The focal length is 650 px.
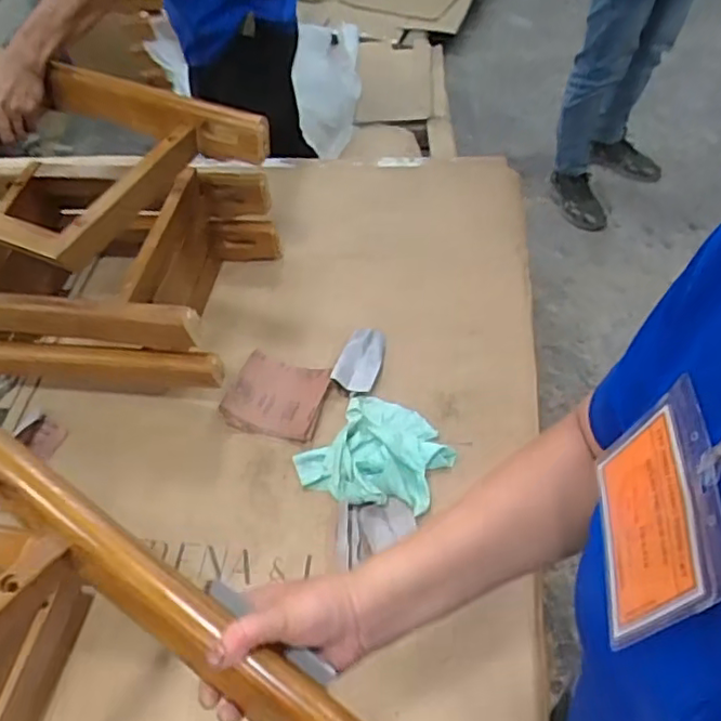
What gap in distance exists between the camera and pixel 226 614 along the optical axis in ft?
1.456

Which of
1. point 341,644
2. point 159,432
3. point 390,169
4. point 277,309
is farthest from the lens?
point 390,169

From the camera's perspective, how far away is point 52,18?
878 millimetres

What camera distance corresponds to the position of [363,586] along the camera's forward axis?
447 mm

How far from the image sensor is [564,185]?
1869 millimetres

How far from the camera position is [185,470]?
2.914 feet

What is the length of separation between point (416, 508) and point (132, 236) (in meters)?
0.654

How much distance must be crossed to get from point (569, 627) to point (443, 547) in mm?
1002

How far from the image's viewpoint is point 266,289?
43.31 inches

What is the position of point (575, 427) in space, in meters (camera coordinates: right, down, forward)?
(0.154, 0.048, 0.465)

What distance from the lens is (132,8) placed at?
6.222 feet

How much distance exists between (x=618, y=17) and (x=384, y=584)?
1518mm

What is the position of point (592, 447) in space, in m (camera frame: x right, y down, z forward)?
(0.162, 0.061, 0.451)

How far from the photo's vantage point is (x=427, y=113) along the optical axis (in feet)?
6.699

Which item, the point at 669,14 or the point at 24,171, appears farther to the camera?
the point at 669,14

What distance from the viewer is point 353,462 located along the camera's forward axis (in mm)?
848

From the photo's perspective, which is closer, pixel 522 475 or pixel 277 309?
pixel 522 475

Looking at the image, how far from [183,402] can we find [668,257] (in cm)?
155.4

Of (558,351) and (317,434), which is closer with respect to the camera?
(317,434)

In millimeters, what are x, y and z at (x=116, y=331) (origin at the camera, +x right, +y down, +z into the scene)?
(-314, -37, 835)

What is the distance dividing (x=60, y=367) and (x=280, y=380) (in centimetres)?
30.7

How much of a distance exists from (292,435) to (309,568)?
0.600ft

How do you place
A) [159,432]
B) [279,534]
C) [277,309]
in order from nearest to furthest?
1. [279,534]
2. [159,432]
3. [277,309]
